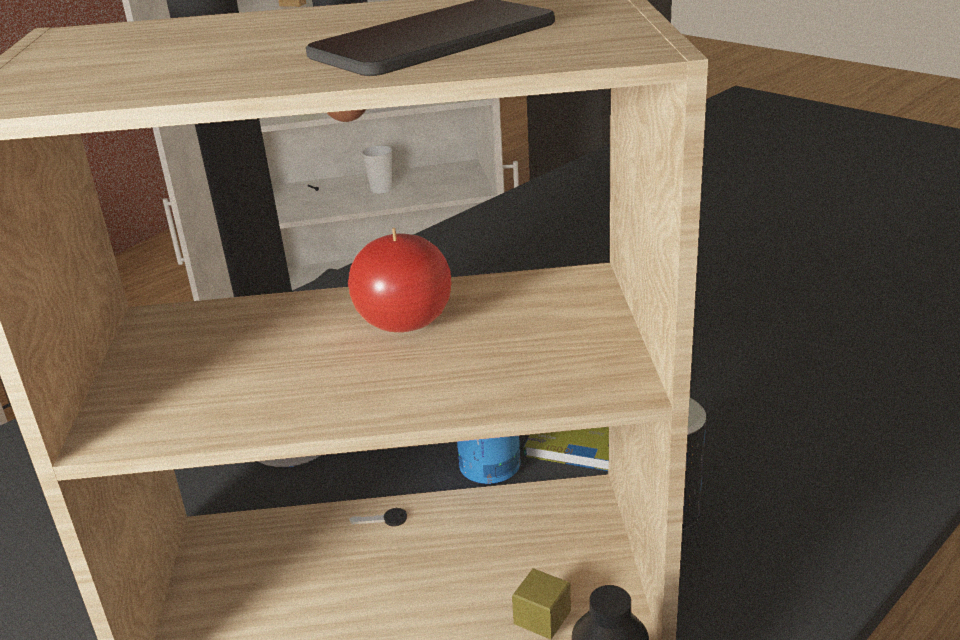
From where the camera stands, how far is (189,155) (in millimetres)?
2180

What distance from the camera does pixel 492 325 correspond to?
0.795 meters

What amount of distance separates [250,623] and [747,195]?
3.563 feet

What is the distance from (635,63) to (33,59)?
1.319 ft

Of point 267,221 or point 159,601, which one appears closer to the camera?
point 159,601

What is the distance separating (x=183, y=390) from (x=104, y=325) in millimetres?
110

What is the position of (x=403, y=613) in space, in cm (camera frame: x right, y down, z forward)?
(-6.7, 25.6, 85.5)

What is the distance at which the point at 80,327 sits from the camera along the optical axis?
743 millimetres

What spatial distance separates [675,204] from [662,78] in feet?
0.290

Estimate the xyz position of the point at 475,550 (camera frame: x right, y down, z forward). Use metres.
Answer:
(-0.004, 0.215, 0.916)

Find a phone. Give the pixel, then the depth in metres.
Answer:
(428,36), 0.615 metres

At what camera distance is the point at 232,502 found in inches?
39.98

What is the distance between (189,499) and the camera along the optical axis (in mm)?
1024

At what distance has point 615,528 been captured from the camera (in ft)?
3.052

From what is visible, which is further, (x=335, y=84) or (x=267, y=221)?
(x=267, y=221)

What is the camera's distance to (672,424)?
691 mm

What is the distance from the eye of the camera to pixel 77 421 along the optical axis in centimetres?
71.3

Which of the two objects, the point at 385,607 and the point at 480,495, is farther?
the point at 480,495

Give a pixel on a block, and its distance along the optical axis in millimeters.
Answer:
(541, 603), 807 millimeters
